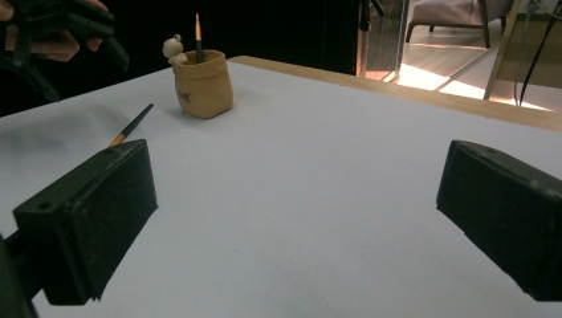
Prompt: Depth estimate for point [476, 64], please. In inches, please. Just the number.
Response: 93.3

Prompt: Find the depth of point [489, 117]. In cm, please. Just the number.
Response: 33.6

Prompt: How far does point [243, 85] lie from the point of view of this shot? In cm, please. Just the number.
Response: 50.1

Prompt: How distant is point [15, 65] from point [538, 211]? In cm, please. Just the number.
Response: 42.0

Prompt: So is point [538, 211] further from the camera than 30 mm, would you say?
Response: Yes

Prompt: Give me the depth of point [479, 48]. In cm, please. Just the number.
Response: 272.5

